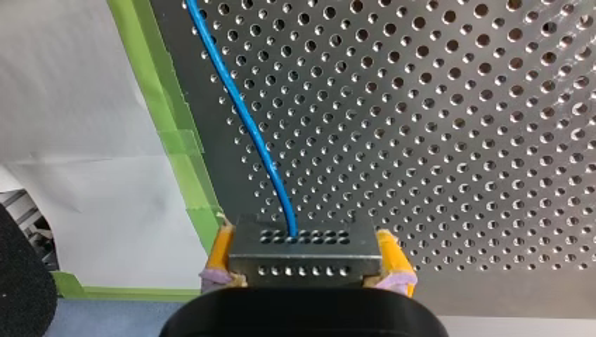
How far are point [480, 136] and the connector at [304, 246] from each other, in inches? Approximately 10.3 inches
How far are point [55, 191] and point [478, 280] from each other, in inches? Approximately 19.8 inches
How far are point [402, 163] and point [547, 215] from each other, in inches? Approximately 4.9 inches
How far are point [218, 155] and point [541, 100] from each other, in inches? Approximately 10.7 inches
Estimate depth: point [218, 155]. I need it in inches. Approximately 16.0 inches
Estimate how far from the lens point [480, 136] is. I need it in inches. Approximately 12.9 inches
Which sits closer to the camera, point [478, 280] or the connector at [304, 246], in this frame? The connector at [304, 246]
How far from the camera would you say point [547, 215] is, in inches? Approximately 13.8 inches
